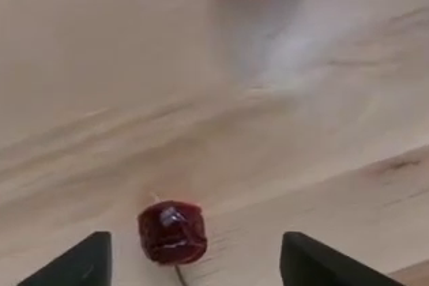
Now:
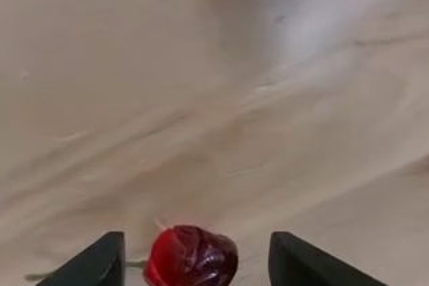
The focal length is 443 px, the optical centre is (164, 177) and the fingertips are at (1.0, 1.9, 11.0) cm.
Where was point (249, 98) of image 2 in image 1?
[241, 98]
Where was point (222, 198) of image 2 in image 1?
[211, 178]
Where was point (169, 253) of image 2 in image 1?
[158, 224]
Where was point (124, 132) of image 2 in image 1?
[134, 114]
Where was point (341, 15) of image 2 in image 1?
[320, 38]
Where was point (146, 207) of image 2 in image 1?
[145, 180]
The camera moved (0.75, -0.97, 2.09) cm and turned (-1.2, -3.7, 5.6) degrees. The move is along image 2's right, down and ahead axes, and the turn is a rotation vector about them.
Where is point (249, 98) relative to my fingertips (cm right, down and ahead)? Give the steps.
Same point in image 1: (241, 98)
Lens distortion: small
Without the rotation = (241, 98) rotated by (1.2, 3.7, -5.6) degrees = (262, 79)
Disparity in y = 79 - 98 = -19 px
Pixels from centre = 79 - 177 = -98 px
Depth = (focal length * move down - pixels from centre * move ahead) / disparity = (443 * (-0.97) - (-98) * 2.09) / (-19) = (-429.71 - (-204.82)) / (-19) = -224.89 / (-19) = 11.8 cm
Right of the camera = (x - centre x) * depth / focal length = (249 - 164) * 11.8 / 443 = 2.3 cm
Down from the camera = (y - centre y) * depth / focal length = (98 - 177) * 11.8 / 443 = -2.1 cm
From the fingertips = (right, down, depth) - fingertips = (2.3, -2.1, 11.8) - (1.0, 1.9, 11.0) = (1.3, -4.0, 0.8) cm
Between the fingers? no
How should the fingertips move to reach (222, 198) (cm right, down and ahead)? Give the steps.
Same point in image 1: (211, 178)
Lens distortion: small
Without the rotation = (211, 178) rotated by (1.2, 3.7, -5.6) degrees = (240, 163)
Disparity in y = 163 - 198 = -35 px
Pixels from centre = 163 - 177 = -14 px
Depth = (focal length * move down - pixels from centre * move ahead) / disparity = (443 * (-0.97) - (-14) * 2.09) / (-35) = (-429.71 - (-29.26)) / (-35) = -400.45 / (-35) = 11.4 cm
Right of the camera = (x - centre x) * depth / focal length = (222 - 164) * 11.4 / 443 = 1.5 cm
Down from the camera = (y - centre y) * depth / focal length = (198 - 177) * 11.4 / 443 = 0.5 cm
From the fingertips = (right, down, depth) - fingertips = (1.5, 0.5, 11.4) - (1.0, 1.9, 11.0) = (0.5, -1.4, 0.4) cm
Between the fingers? maybe
